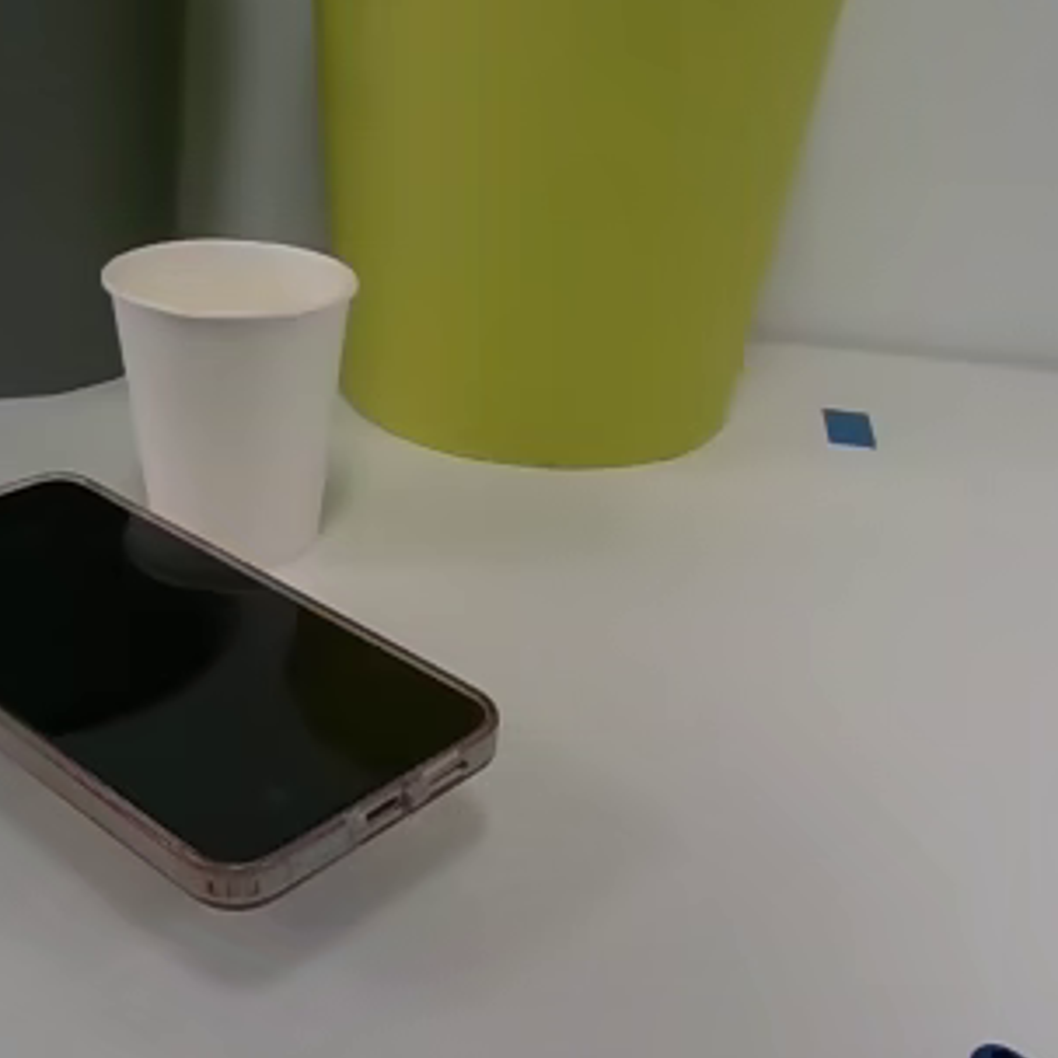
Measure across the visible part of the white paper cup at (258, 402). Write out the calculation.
Actual size ~ 5.6 cm
Edge pixels: (132, 384), (329, 413)
Size in pixels = sqrt((329 - 132)**2 + (413 - 384)**2) = 199 px
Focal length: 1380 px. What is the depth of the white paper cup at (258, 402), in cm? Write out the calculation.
Depth = focal length * actual size / size in pixels = 1380 * 5.6 / 199 = 38.8 cm
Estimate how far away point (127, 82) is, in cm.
48.7
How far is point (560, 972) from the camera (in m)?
0.282
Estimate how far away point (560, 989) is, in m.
0.278
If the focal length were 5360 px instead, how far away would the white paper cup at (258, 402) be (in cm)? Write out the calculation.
Depth = focal length * actual size / size in pixels = 5360 * 5.6 / 199 = 150.8 cm
